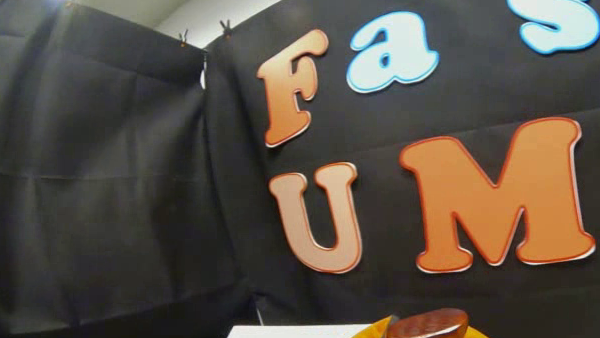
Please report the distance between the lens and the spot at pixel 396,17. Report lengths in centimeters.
about 69.1 cm
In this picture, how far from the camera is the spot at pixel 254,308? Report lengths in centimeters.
about 101.0 cm
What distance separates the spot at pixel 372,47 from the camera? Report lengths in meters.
about 0.730 m
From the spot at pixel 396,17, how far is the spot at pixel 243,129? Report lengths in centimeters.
about 61.3 cm
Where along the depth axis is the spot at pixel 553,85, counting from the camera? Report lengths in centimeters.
about 44.7 cm
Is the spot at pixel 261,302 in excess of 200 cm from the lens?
no
